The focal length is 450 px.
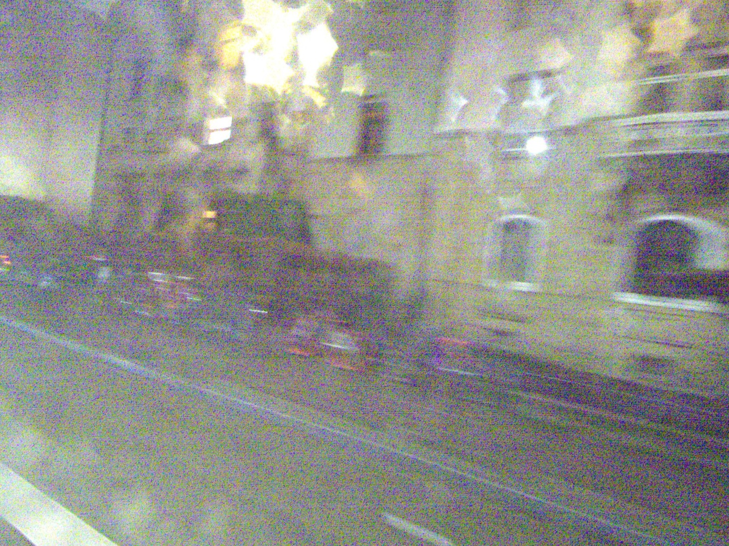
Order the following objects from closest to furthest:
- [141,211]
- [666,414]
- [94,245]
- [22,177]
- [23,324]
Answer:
[666,414], [23,324], [94,245], [141,211], [22,177]

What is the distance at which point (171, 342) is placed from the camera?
789 centimetres

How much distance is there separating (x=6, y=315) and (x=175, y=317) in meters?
2.85

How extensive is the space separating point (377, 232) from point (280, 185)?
3.66 meters

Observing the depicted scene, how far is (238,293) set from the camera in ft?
30.6

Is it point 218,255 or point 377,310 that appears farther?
point 218,255

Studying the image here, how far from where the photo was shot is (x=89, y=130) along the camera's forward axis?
29.5 meters

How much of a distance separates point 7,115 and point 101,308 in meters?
31.6

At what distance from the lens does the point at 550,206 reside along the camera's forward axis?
37.7ft

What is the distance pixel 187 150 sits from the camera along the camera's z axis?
16.9 m

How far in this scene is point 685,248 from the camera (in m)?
13.9

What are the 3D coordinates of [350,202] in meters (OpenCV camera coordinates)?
(-0.45, -2.25, 15.00)

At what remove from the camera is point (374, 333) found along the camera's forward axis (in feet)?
28.1

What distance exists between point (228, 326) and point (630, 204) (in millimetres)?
9180

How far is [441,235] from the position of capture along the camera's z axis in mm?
12853

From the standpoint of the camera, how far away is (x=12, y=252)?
47.6ft

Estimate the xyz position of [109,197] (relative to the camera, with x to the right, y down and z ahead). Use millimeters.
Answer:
(-10909, -3123, 19810)

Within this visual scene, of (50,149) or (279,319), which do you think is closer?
(279,319)

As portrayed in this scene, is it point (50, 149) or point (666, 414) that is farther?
point (50, 149)

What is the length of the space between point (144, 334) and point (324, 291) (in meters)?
3.43

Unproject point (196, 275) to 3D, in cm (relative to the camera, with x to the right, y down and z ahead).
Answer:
(-356, 5, 973)

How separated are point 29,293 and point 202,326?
6.42m

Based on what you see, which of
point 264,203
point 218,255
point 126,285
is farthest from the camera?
point 126,285
